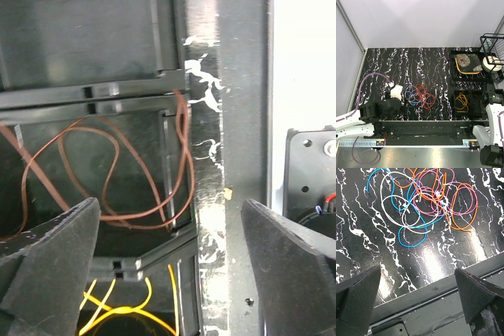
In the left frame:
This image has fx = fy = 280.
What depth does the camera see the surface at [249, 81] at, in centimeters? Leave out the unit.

23.6

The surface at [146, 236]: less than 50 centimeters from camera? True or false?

true

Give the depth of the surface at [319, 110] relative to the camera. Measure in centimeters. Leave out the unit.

22.3

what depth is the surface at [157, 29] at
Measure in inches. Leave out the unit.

7.2

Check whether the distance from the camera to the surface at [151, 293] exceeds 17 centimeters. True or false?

true

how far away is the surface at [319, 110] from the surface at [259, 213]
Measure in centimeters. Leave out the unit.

14.6

